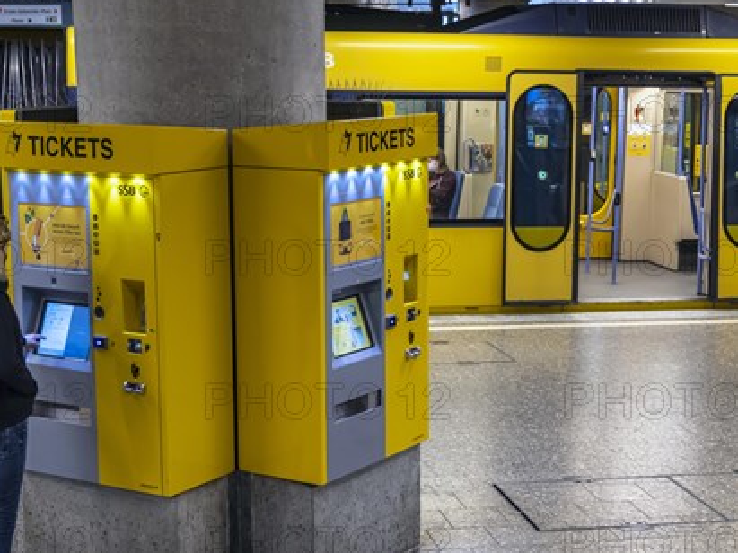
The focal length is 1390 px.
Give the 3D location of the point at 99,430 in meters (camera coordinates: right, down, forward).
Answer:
(-1.13, 0.64, 5.81)

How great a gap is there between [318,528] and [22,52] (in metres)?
7.27

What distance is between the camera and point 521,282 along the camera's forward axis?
12.6m

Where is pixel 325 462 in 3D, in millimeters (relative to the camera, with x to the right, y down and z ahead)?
(-181, 779, 5802)

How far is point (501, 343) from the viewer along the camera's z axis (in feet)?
37.1

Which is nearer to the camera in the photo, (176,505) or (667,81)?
(176,505)

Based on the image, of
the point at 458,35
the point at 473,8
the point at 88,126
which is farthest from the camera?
the point at 473,8

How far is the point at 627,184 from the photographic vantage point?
53.6ft

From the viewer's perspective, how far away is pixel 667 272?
15298mm

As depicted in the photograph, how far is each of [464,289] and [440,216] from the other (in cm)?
70

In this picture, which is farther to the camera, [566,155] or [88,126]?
[566,155]

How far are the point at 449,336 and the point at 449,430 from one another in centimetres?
293

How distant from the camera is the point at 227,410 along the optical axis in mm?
5975

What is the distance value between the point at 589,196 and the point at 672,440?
256 inches

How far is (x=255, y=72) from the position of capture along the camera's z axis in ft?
19.6

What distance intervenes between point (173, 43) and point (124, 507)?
1.96 m

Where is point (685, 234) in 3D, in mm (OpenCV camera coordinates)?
(3507, -468, 15383)

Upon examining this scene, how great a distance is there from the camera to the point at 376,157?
5.95 m

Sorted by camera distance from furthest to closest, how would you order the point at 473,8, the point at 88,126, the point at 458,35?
the point at 473,8, the point at 458,35, the point at 88,126

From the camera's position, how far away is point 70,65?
11.8 metres

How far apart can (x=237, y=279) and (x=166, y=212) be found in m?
0.53

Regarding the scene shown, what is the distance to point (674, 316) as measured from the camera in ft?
41.6

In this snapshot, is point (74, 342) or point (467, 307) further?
point (467, 307)
